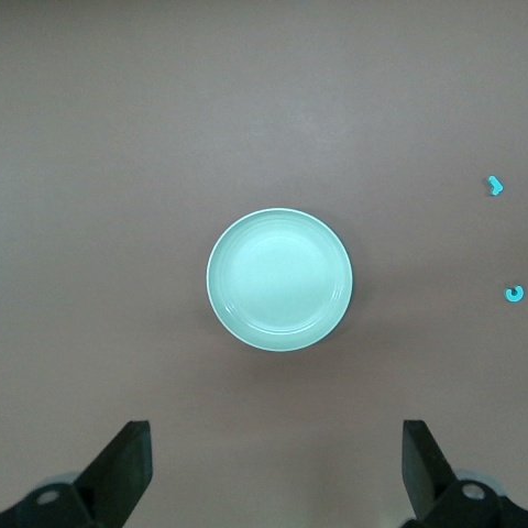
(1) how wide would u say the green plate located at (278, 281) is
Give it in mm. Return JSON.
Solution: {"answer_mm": 199}
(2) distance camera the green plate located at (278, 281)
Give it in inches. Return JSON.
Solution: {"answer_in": 23.5}
